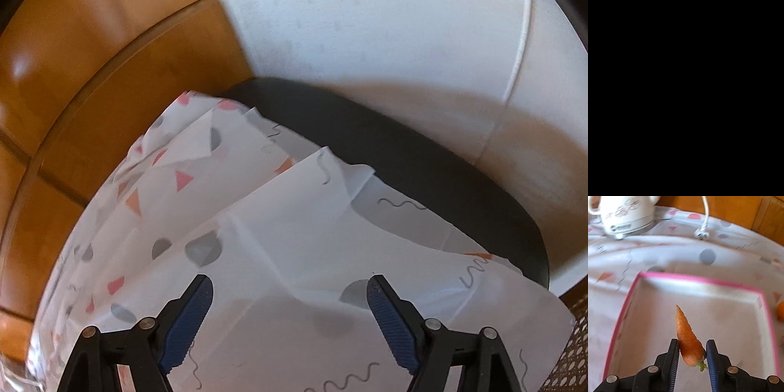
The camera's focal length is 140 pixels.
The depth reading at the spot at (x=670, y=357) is 8.2 cm.
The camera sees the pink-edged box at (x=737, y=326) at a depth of 17.8 cm.
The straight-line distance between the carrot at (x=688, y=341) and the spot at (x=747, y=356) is 9.9 cm.
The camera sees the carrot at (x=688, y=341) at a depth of 10.7 cm.
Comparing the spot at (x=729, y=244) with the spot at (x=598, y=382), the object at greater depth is the spot at (x=729, y=244).
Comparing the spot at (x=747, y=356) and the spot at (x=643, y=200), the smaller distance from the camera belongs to the spot at (x=747, y=356).
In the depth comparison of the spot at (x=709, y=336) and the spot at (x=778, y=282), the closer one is the spot at (x=709, y=336).
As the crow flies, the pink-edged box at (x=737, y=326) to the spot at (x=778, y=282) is 17.6 cm.
